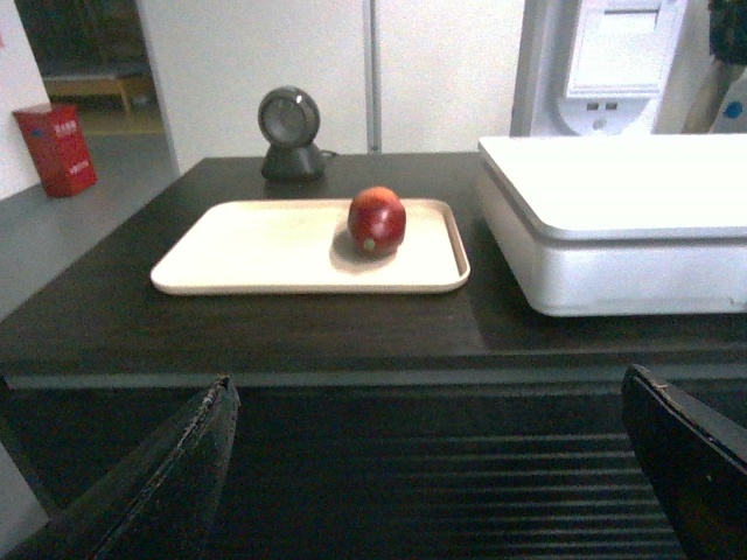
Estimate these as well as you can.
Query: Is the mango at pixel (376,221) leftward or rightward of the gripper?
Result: left
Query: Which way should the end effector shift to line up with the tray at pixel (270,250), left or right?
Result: left
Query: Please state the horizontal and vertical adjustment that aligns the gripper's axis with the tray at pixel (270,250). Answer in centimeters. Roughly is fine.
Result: 13 cm to the left and 15 cm down
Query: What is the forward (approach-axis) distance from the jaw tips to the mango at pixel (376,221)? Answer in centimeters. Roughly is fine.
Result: roughly 36 cm
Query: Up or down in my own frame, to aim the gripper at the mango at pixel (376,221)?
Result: down
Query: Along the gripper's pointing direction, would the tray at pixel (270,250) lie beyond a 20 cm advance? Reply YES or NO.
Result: YES
